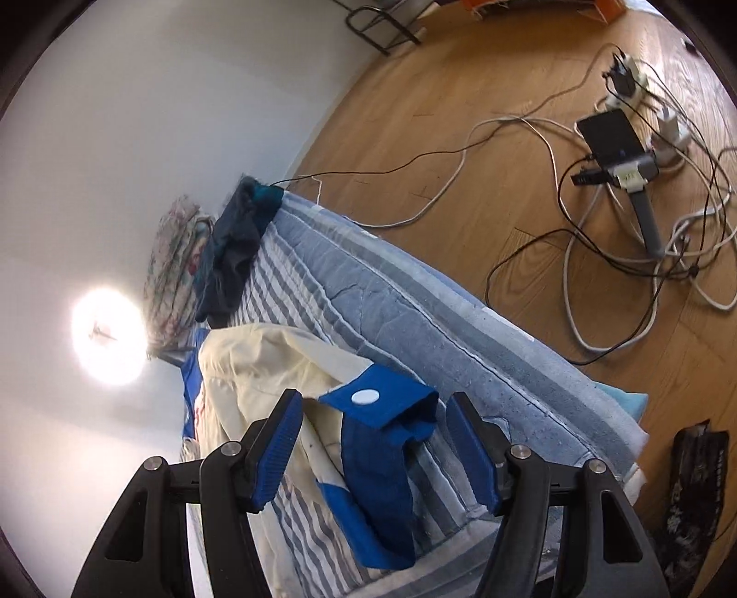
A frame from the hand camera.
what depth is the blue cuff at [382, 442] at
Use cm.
Estimated at 12.8 cm.

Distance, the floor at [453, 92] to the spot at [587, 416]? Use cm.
Best guess: 105.8 cm.

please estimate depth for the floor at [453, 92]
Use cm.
72.5 cm, roughly.

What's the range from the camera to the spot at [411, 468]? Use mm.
Close to 146 mm.

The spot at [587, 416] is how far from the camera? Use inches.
Somewhere near 3.6 in.

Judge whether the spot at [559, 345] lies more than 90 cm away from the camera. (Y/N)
N

